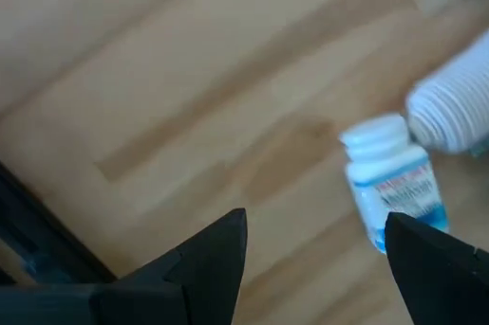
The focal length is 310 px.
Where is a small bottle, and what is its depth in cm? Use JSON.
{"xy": [387, 170], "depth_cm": 19.3}
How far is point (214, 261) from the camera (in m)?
0.072
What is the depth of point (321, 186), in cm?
23.2
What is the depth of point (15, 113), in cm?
19.8
